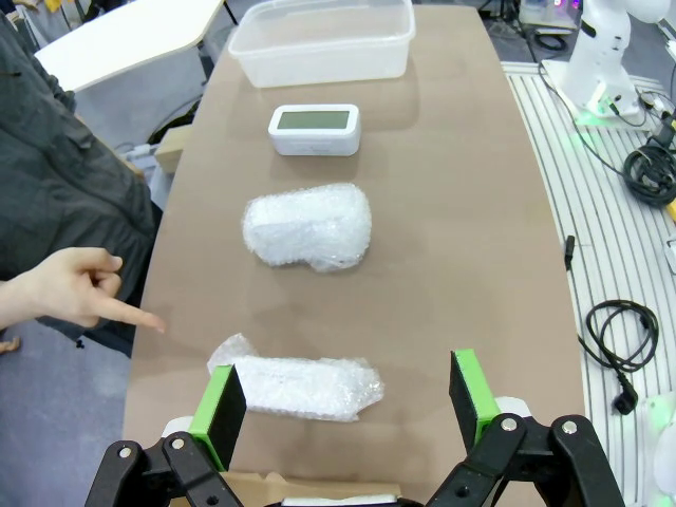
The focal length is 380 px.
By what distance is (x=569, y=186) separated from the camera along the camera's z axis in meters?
0.655

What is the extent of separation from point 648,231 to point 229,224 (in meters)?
0.776

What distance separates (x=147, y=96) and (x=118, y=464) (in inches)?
110.99

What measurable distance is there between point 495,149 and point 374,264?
0.892 feet

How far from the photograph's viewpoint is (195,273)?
52.3cm

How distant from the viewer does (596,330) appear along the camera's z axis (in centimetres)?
53.1

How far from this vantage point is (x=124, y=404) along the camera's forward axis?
1398mm

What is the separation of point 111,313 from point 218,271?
0.192 m

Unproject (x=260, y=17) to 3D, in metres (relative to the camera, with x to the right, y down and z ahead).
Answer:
(-0.168, -0.501, 0.673)

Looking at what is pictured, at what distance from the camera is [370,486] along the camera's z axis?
35.8 cm

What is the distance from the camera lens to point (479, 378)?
0.384 feet

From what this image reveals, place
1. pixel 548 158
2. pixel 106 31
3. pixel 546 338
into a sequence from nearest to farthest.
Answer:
pixel 546 338 < pixel 548 158 < pixel 106 31

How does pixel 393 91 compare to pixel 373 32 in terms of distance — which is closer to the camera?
pixel 393 91

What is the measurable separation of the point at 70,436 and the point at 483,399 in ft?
6.488

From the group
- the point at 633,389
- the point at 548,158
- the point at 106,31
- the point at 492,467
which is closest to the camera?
the point at 492,467

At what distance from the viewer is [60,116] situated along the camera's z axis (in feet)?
1.513

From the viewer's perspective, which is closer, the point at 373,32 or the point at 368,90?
the point at 368,90

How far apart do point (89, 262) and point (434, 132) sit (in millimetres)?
517

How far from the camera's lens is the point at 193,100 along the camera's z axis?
7.047 feet

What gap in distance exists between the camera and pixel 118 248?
0.580 meters

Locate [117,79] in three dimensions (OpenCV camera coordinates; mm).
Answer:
(-1789, -1441, 2470)

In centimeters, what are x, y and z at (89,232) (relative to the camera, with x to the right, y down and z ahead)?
(-40.1, -4.3, 51.9)

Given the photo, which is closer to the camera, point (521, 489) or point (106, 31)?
point (521, 489)
